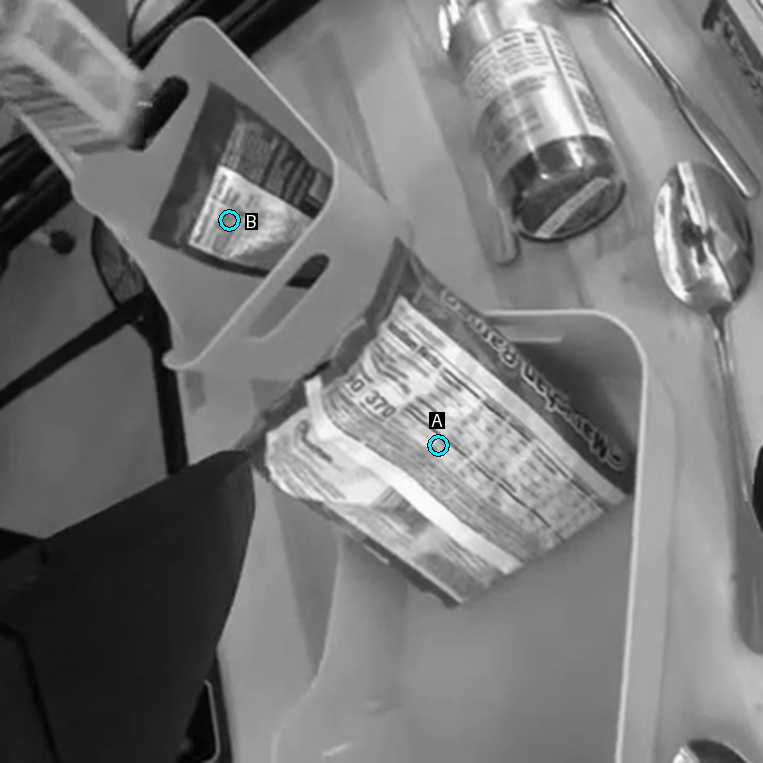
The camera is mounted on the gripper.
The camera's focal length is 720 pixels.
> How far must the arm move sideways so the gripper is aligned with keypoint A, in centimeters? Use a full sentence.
For the fingers to line up with keypoint A, the hand should shift 1.6 cm left.
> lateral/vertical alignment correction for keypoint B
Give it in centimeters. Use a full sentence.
Depth aside, aligning with keypoint B needs a move of 11.8 cm left and 0.1 cm up.
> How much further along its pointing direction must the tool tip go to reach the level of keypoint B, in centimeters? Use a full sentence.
To be level with keypoint B, the gripper must still advance 24.7 cm.
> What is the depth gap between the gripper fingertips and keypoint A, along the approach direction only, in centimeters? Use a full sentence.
The remaining forward travel before the fingers are even with keypoint A is 15.1 cm.
